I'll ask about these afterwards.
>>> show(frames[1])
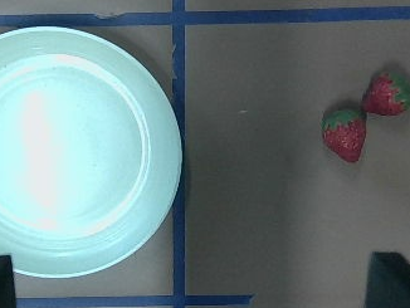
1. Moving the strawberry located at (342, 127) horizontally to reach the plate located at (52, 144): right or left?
Left
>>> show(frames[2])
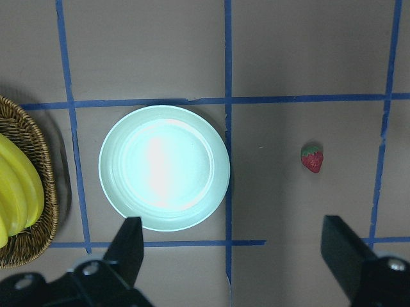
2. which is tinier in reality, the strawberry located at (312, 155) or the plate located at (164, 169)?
The strawberry
